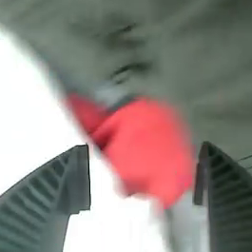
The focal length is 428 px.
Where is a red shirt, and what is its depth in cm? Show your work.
Pixel: (141, 141)
Opposite edges: (106, 160), (174, 113)
Size in pixels = √((174 − 106)² + (160 − 113)²) = 83 px
Actual size ≈ 5.0 cm
Depth = focal length × actual size ÷ size in pixels = 428 × 5.0 ÷ 83 = 25.8 cm
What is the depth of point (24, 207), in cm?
10.1
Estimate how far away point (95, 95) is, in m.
0.290
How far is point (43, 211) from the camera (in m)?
0.100
